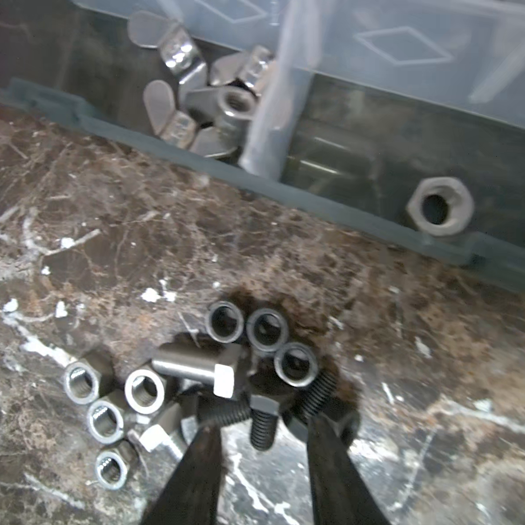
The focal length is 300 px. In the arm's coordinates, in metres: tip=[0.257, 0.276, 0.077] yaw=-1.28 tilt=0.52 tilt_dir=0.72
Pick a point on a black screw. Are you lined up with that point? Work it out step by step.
Black screw: at (261, 436)
Going straight down, the gripper lands at: (288, 374)
Offset right in the image ≈ -0.014 m
Offset up in the image ≈ -0.028 m
Image right, in the arm's axes = (cos(yaw), sin(yaw)) = (cos(-1.28), sin(-1.28)) = (0.287, -0.958)
Image up, in the arm's axes = (-sin(yaw), cos(yaw)) = (0.958, 0.287)
Move = offset right * image right + offset up * image up = -0.014 * (0.287, -0.958) + (-0.028) * (0.958, 0.287) = (-0.031, 0.005) m
Target = tip + move = (0.257, 0.276) + (-0.031, 0.005) = (0.226, 0.281) m
Length of the move = sqrt((-0.031)^2 + 0.005^2) = 0.031 m
Lined up (within 0.02 m)? 0.031 >= 0.02, so no
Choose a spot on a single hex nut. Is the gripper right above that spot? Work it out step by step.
Single hex nut: at (437, 206)
Going straight down, the gripper lands at: (288, 374)
Offset right in the image ≈ 0.067 m
Offset up in the image ≈ 0.075 m
Image right, in the arm's axes = (cos(yaw), sin(yaw)) = (cos(-1.28), sin(-1.28)) = (0.287, -0.958)
Image up, in the arm's axes = (-sin(yaw), cos(yaw)) = (0.958, 0.287)
Move = offset right * image right + offset up * image up = 0.067 * (0.287, -0.958) + 0.075 * (0.958, 0.287) = (0.091, -0.043) m
Target = tip + move = (0.257, 0.276) + (0.091, -0.043) = (0.348, 0.233) m
Length of the move = sqrt(0.091^2 + (-0.043)^2) = 0.101 m
Lined up (within 0.02 m)? 0.101 >= 0.02, so no
